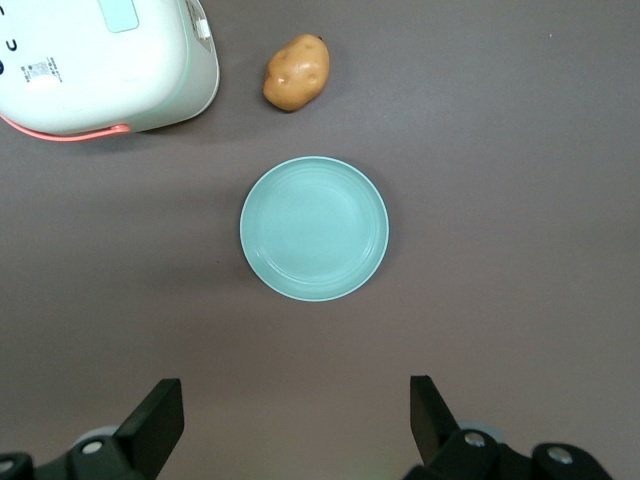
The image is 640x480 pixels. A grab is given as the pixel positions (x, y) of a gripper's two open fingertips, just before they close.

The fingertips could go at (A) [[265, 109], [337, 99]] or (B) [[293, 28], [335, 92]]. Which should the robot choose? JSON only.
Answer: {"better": "B", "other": "slips"}

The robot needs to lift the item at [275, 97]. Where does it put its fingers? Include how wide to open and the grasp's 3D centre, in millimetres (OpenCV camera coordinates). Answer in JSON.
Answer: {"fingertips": [[276, 44], [318, 106]], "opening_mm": 88, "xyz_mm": [-33, -202, 471]}

